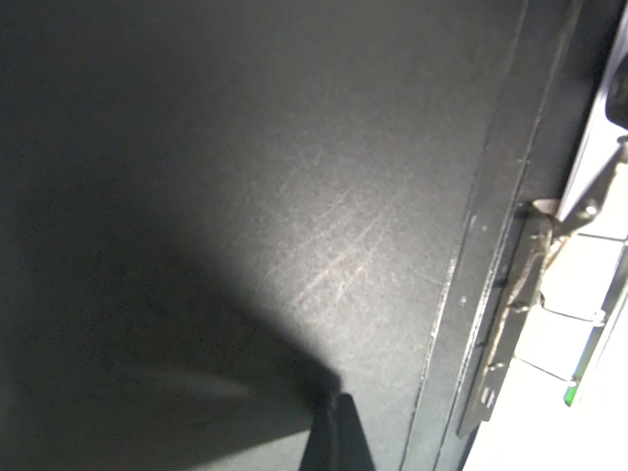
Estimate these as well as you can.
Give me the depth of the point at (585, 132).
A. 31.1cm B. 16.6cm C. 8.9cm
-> C. 8.9cm
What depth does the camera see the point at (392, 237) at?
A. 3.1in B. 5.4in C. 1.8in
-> A. 3.1in
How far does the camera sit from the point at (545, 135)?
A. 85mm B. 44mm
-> A. 85mm
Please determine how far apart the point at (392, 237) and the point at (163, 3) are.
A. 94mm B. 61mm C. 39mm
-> B. 61mm
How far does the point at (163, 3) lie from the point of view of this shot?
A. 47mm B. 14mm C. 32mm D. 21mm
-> A. 47mm
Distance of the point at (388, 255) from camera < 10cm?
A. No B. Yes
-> B. Yes
